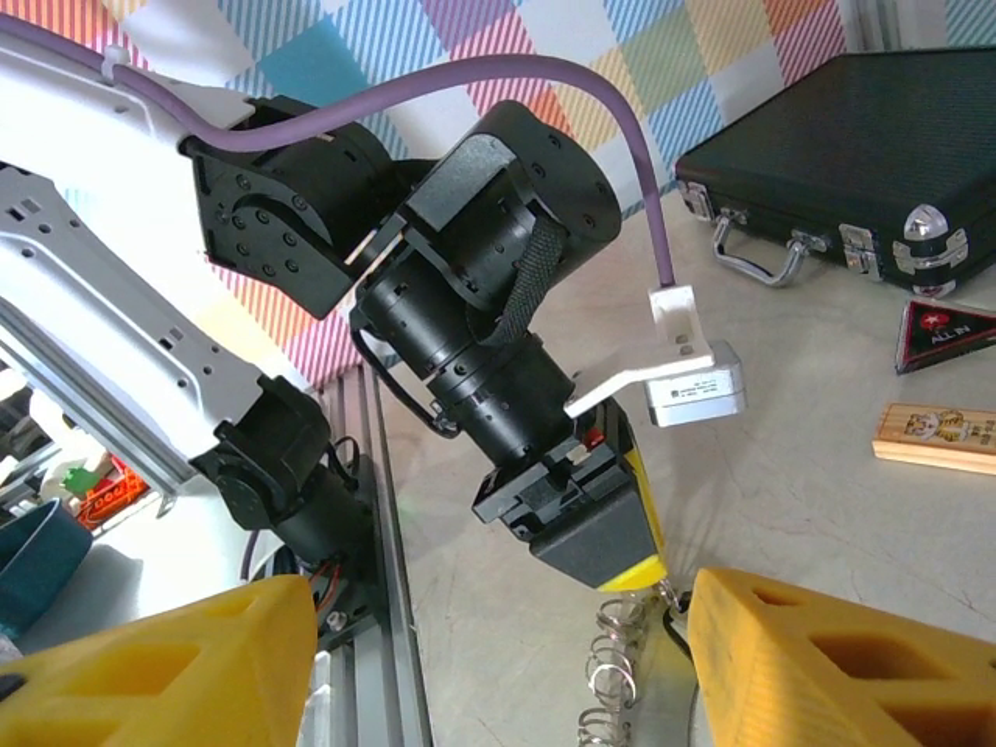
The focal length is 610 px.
Say someone nudges the red-and-black triangular tag at (939, 333) straight toward the middle of the picture. Would it slide left or right? Format: JSON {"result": "left"}
Say the red-and-black triangular tag at (939, 333) is blown leftward. Does it drift toward the edge or the middle of the image? Format: JSON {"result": "the middle"}
If the chrome handle at (800, 248) switched sides relative to the gripper, would it end up on the camera's left? Format: JSON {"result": "yes"}
